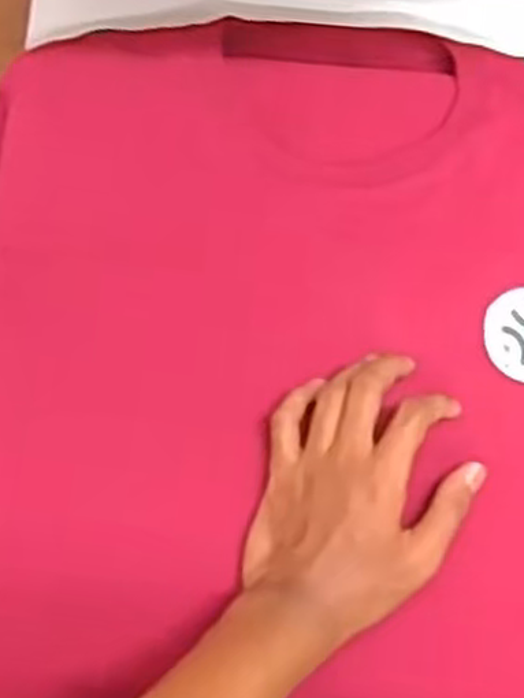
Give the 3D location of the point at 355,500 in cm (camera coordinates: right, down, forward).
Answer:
(5.0, 8.1, 52.9)

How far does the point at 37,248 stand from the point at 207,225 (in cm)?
10.8

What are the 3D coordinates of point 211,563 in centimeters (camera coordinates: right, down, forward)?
(-3.0, 12.5, 58.0)

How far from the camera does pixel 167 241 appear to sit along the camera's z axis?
616 mm

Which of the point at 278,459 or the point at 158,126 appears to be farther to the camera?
the point at 158,126

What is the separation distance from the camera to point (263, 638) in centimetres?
48.3

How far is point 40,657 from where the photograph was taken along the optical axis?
21.95 inches

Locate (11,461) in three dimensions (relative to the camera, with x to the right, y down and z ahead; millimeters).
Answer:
(-149, 66, 581)

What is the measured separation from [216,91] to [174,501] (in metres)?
0.263

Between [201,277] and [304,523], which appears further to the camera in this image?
[201,277]

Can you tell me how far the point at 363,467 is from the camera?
0.536m

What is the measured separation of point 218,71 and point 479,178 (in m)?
0.183

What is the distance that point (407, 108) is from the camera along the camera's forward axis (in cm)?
63.3

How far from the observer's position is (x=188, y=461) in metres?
0.595

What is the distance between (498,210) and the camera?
2.065 ft

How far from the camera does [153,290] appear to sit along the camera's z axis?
612mm

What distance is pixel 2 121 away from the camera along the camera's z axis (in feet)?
2.130

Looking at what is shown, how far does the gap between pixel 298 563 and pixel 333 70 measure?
1.046 feet

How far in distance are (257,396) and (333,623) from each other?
149 mm

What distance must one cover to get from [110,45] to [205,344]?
0.208 metres
